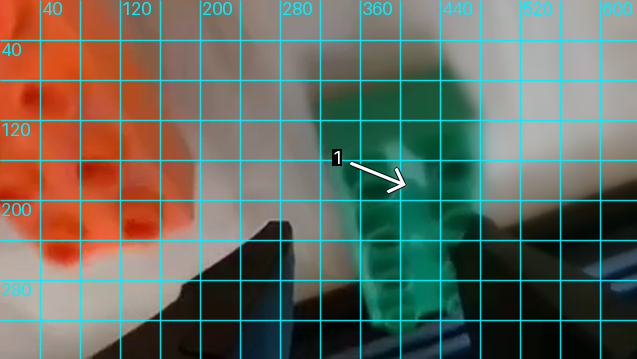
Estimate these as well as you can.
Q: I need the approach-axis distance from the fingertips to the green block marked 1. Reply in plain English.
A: Looking down the gripper's axis, the fingertips are behind the green block marked 1 by 7 millimetres.
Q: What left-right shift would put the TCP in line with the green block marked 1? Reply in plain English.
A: The off-center distance of the green block marked 1 from the gripper centerline is 6 millimetres right.
